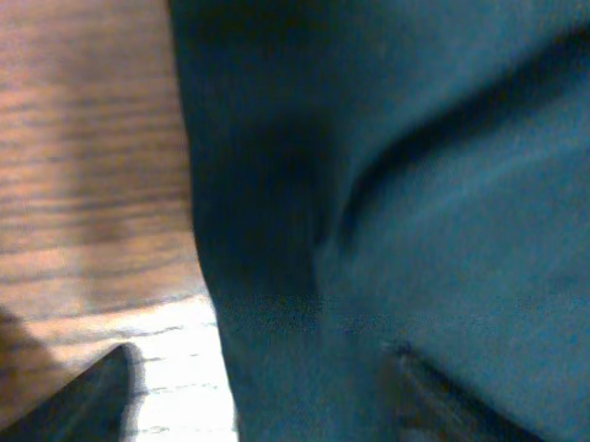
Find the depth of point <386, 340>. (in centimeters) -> The camera is 14.4 cm from point <386, 340>.
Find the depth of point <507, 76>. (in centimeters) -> The camera is 13.5 cm from point <507, 76>.
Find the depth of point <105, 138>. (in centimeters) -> The camera is 11.7 cm from point <105, 138>.
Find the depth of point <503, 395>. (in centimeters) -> The camera is 15.2 cm from point <503, 395>.
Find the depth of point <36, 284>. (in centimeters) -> The camera is 11.9 cm from point <36, 284>.
